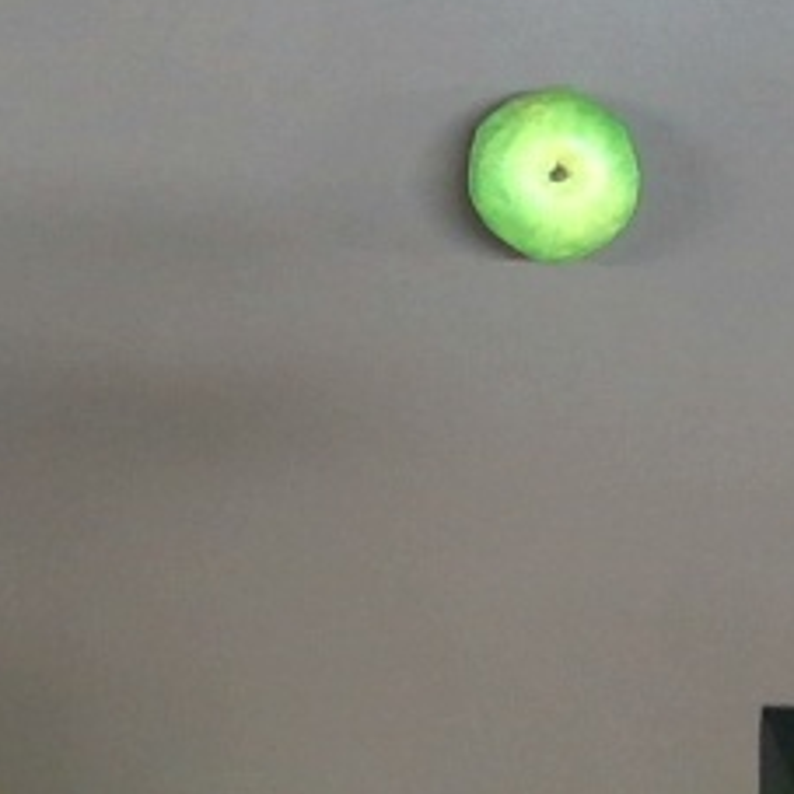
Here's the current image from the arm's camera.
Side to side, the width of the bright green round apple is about seven centimetres.
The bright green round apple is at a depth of fifty-nine centimetres.
